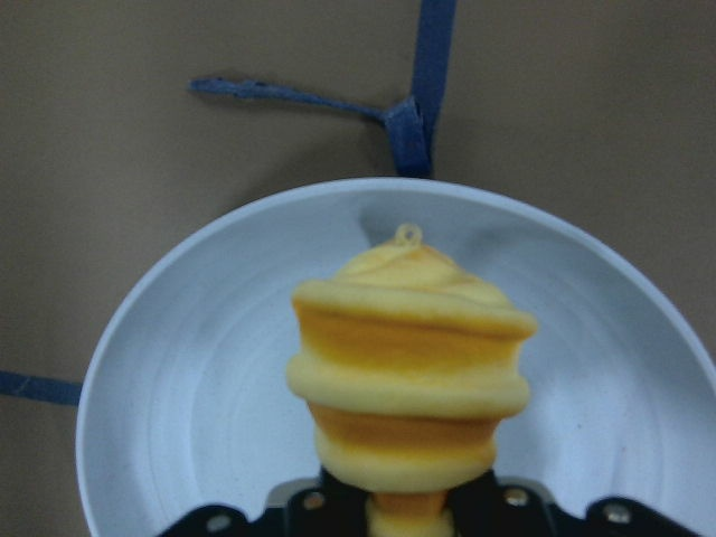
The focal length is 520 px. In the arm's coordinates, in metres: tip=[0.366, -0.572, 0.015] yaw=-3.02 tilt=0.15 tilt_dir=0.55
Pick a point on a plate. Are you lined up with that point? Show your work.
Plate: pixel (190, 422)
Spot straight below the gripper: (402, 424)
Error right in the image ~ -0.075 m
Error up in the image ~ 0.000 m
Image right, in the arm's axes = (cos(yaw), sin(yaw)) = (cos(-3.02), sin(-3.02)) = (-0.993, -0.121)
Image up, in the arm's axes = (-sin(yaw), cos(yaw)) = (0.121, -0.993)
Move = error right * image right + error up * image up = -0.075 * (-0.993, -0.121) + 0.000 * (0.121, -0.993) = (0.074, 0.009) m
Goal = tip + move = (0.366, -0.572) + (0.074, 0.009) = (0.440, -0.563) m
Length of the move = sqrt(0.074**2 + 0.009**2) = 0.075 m
Lined up (within 0.02 m)? 0.075 >= 0.02, so no
